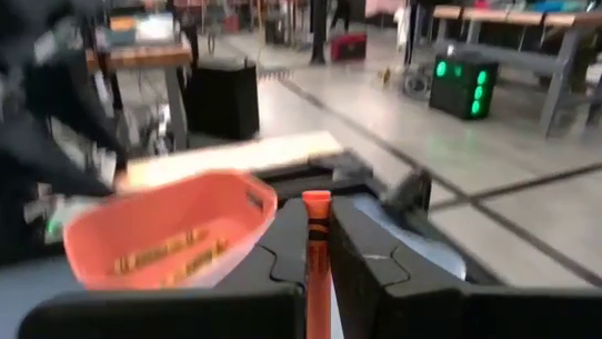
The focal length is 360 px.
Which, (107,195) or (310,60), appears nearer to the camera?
(107,195)

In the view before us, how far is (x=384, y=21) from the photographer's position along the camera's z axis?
5096 millimetres

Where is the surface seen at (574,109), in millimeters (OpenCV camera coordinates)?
(2450, -540, 3323)

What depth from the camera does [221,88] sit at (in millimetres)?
2507

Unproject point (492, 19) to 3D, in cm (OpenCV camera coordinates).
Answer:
(153.3, -120.4, 292.1)

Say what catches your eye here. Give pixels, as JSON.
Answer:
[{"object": "orange crayon", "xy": [315, 267]}]

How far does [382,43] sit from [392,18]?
0.394 meters

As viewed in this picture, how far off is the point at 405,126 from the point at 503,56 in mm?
1020

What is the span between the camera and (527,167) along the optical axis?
94.19 inches

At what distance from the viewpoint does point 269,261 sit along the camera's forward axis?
0.068 meters

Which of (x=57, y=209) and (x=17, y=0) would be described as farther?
(x=57, y=209)

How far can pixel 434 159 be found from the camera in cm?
251.5

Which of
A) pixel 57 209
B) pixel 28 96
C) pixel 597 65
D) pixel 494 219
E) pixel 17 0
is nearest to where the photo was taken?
pixel 17 0

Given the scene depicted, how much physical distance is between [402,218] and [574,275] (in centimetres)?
158.2

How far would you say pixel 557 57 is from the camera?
9.346 feet

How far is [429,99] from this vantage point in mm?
3526

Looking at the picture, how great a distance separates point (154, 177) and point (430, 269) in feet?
1.498

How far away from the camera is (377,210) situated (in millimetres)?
387
